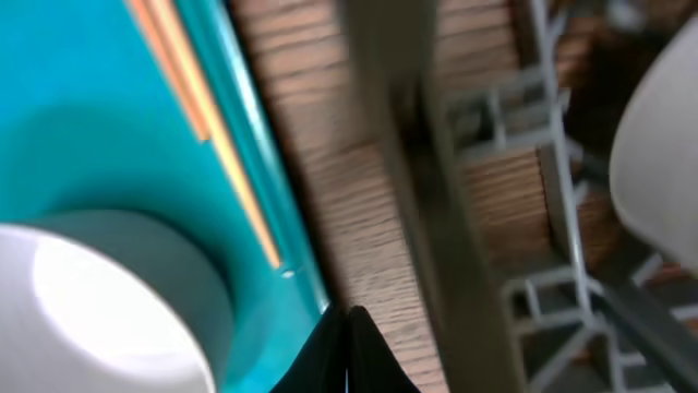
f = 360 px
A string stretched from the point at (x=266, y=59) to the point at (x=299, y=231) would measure 0.07 m.
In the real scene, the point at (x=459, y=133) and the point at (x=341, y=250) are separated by 0.07 m, point to point.
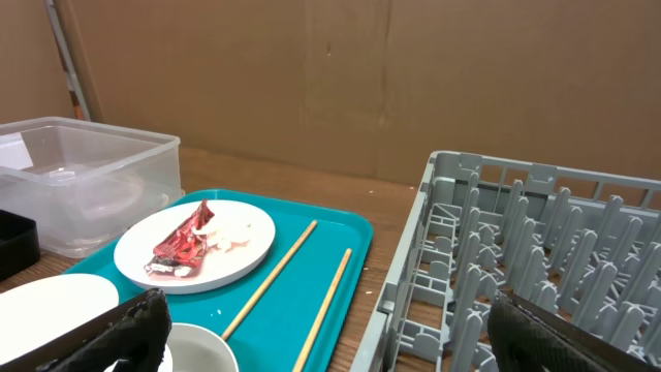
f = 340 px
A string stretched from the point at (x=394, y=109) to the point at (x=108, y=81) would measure 0.73 m.
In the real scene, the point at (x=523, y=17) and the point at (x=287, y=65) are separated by 0.38 m, point to point.
